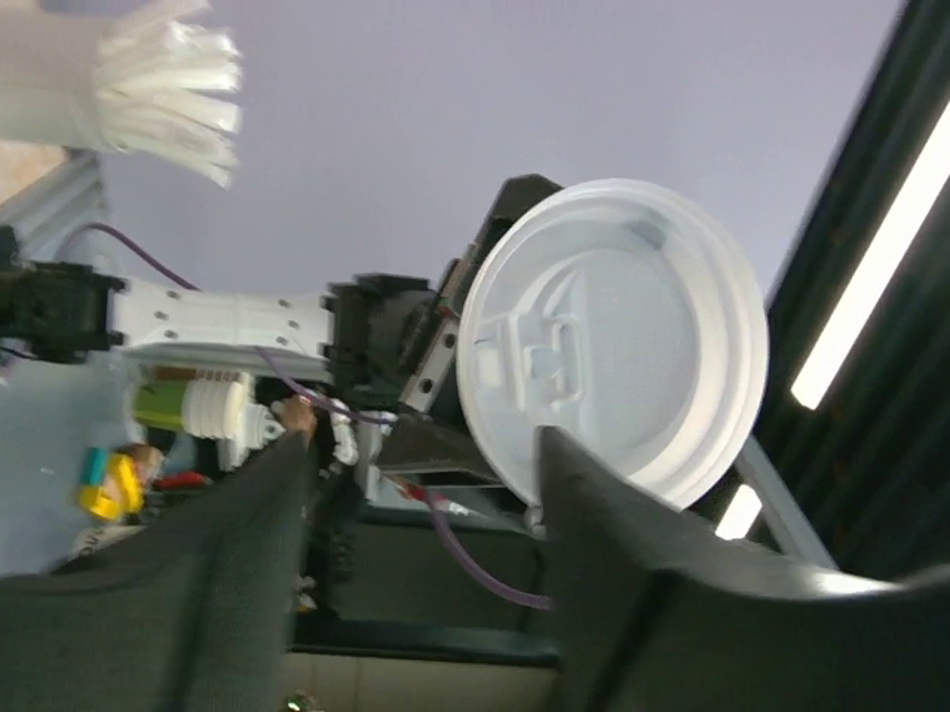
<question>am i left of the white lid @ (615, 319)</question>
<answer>Yes.</answer>
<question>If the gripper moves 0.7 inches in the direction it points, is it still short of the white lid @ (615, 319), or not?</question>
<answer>Yes.</answer>
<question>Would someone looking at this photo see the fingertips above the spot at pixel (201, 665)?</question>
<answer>Yes.</answer>
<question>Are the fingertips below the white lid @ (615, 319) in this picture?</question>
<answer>Yes.</answer>
